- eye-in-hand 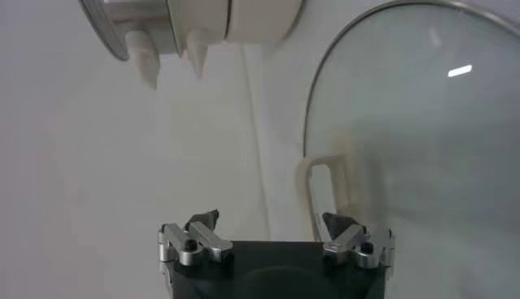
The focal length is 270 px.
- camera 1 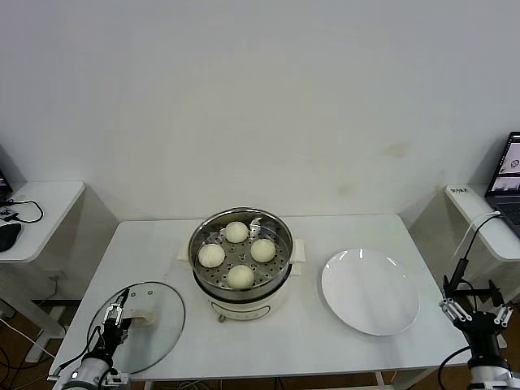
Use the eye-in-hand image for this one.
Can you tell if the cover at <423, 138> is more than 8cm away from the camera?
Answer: Yes.
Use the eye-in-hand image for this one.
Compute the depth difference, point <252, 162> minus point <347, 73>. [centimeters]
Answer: Around 40.5cm.
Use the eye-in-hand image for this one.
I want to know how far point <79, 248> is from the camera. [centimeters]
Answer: Around 58.2cm.
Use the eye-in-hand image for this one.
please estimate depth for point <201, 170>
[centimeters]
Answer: Around 62.7cm.
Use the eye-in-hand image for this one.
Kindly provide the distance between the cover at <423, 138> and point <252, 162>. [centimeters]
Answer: Around 49.3cm.
